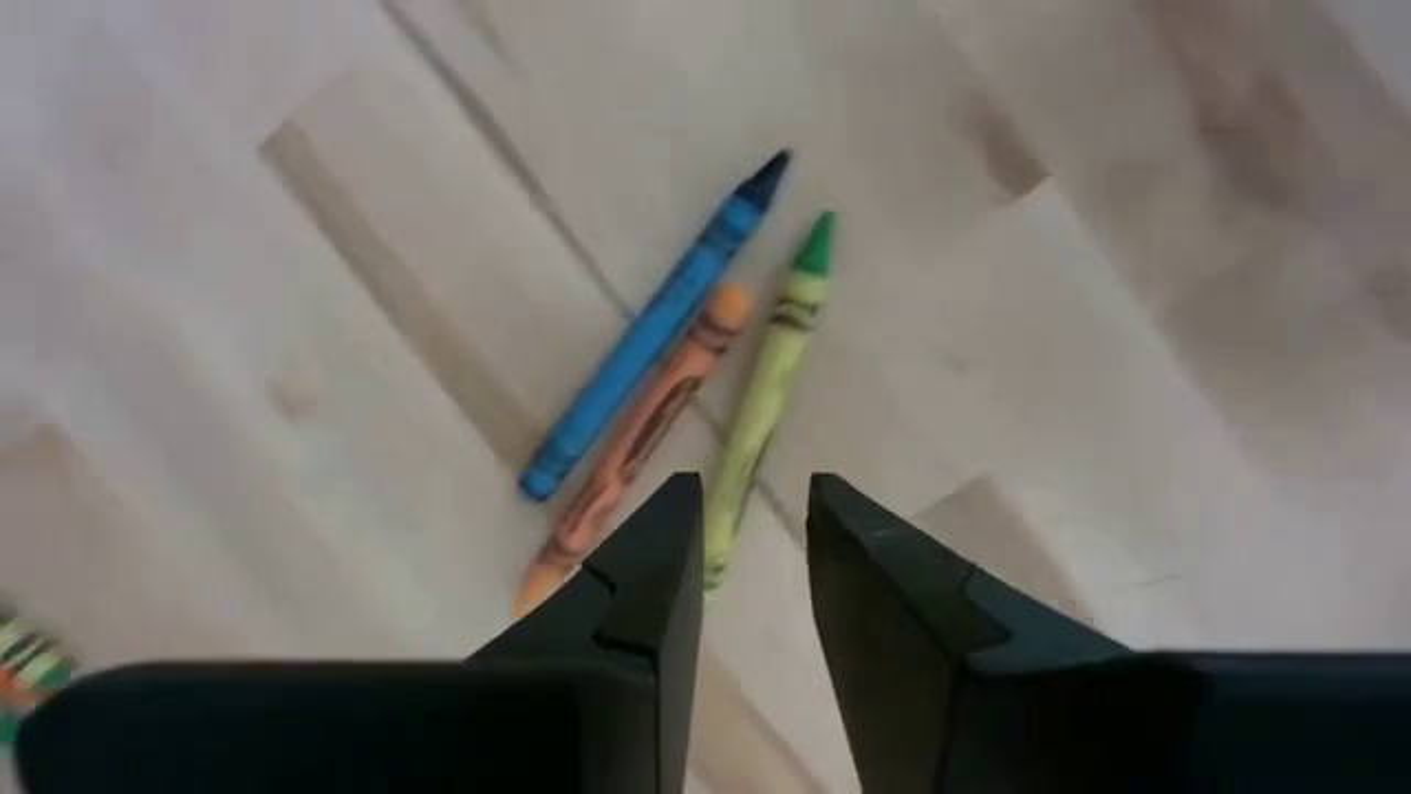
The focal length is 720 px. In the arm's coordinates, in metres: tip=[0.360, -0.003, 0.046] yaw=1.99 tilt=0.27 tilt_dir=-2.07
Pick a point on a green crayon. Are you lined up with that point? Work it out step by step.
Green crayon: at (770, 387)
Spot straight below the gripper: (789, 445)
Error right in the image ≈ -0.004 m
Error up in the image ≈ 0.014 m
Image right, in the arm's axes = (cos(yaw), sin(yaw)) = (cos(1.99), sin(1.99)) = (-0.407, 0.913)
Image up, in the arm's axes = (-sin(yaw), cos(yaw)) = (-0.913, -0.407)
Move = error right · image right + error up · image up = -0.004 · (-0.407, 0.913) + 0.014 · (-0.913, -0.407) = (-0.011, -0.009) m
Target = tip + move = (0.360, -0.003) + (-0.011, -0.009) = (0.349, -0.012) m
Length of the move = √((-0.011)² + (-0.009)²) = 0.014 m
Lined up (within 0.02 m)? 0.014 < 0.02, so yes
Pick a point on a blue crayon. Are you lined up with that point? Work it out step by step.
Blue crayon: at (642, 331)
Spot straight below the gripper: (789, 445)
Error right in the image ≈ -0.032 m
Error up in the image ≈ 0.025 m
Image right, in the arm's axes = (cos(yaw), sin(yaw)) = (cos(1.99), sin(1.99)) = (-0.407, 0.913)
Image up, in the arm's axes = (-sin(yaw), cos(yaw)) = (-0.913, -0.407)
Move = error right · image right + error up · image up = -0.032 · (-0.407, 0.913) + 0.025 · (-0.913, -0.407) = (-0.010, -0.039) m
Target = tip + move = (0.360, -0.003) + (-0.010, -0.039) = (0.350, -0.042) m
Length of the move = √((-0.010)² + (-0.039)²) = 0.040 m
Lined up (within 0.02 m)? 0.040 ≥ 0.02, so no
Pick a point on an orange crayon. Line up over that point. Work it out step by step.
Orange crayon: at (640, 442)
Spot straight below the gripper: (789, 445)
Error right in the image ≈ -0.032 m
Error up in the image ≈ 0.001 m
Image right, in the arm's axes = (cos(yaw), sin(yaw)) = (cos(1.99), sin(1.99)) = (-0.407, 0.913)
Image up, in the arm's axes = (-sin(yaw), cos(yaw)) = (-0.913, -0.407)
Move = error right · image right + error up · image up = -0.032 · (-0.407, 0.913) + 0.001 · (-0.913, -0.407) = (0.012, -0.030) m
Target = tip + move = (0.360, -0.003) + (0.012, -0.030) = (0.372, -0.033) m
Length of the move = √(0.012² + (-0.030)²) = 0.032 m
Lined up already (within 0.02 m)? 0.032 ≥ 0.02, so no
